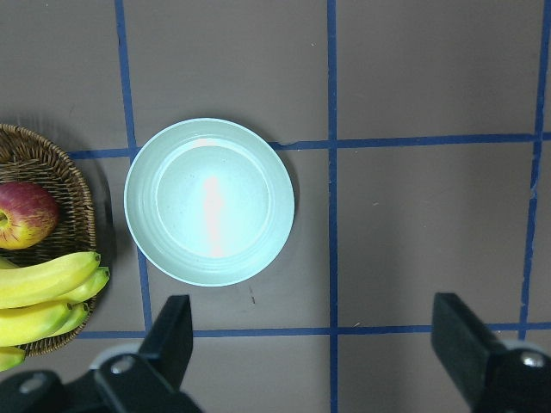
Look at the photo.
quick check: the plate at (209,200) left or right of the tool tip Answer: left
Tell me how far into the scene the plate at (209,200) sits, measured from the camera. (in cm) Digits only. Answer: 48.3
